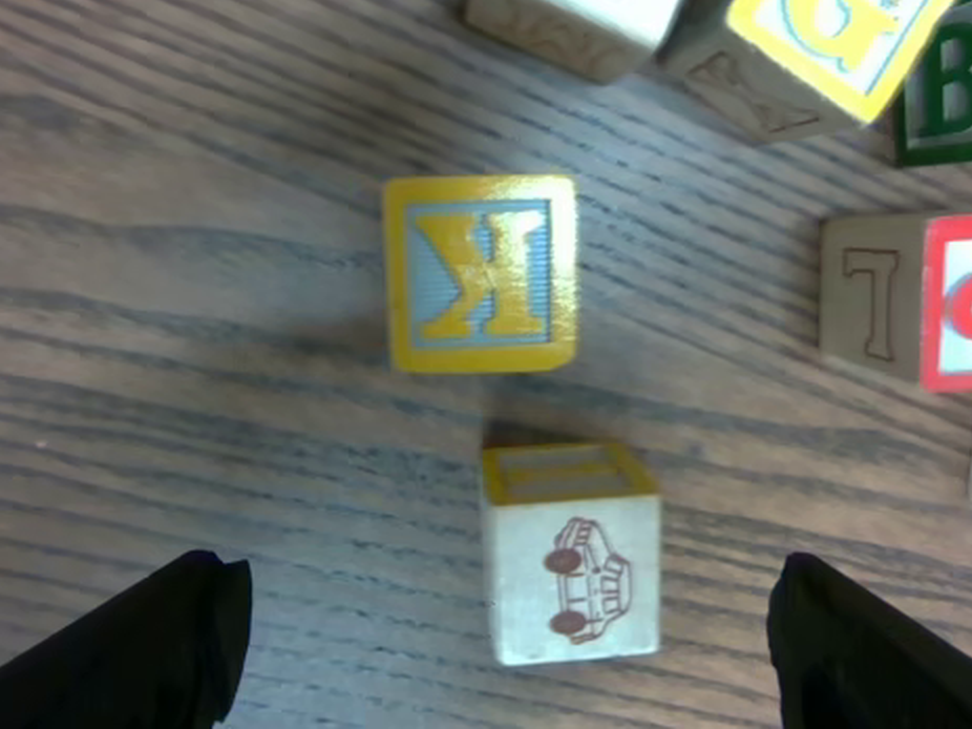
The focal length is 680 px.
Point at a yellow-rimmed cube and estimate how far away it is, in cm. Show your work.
Position in the image: (479, 232)
Edges: (479, 176), (486, 372)
Size in pixels = √((486 − 479)² + (372 − 176)²) = 196 px
Actual size ≈ 3.0 cm
Depth = focal length × actual size / size in pixels = 680 × 3.0 / 196 = 10.4 cm
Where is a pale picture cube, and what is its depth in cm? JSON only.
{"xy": [582, 17], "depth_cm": 10.1}
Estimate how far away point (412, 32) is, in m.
0.127
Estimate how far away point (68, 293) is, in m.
0.131
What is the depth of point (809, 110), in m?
0.111
